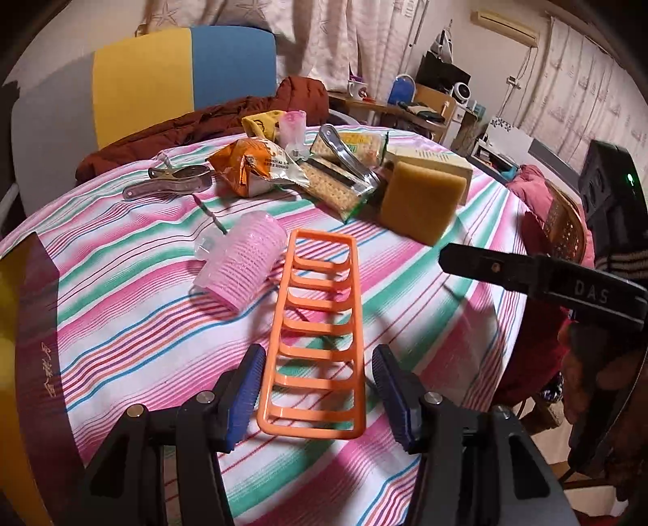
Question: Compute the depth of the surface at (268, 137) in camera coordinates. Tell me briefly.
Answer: Close to 28.1cm.

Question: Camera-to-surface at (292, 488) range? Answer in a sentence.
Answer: That's 9.3cm.

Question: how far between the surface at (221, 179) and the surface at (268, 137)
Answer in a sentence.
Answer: It's about 8.4cm.

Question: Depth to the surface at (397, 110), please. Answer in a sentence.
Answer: I'd estimate 106.6cm.

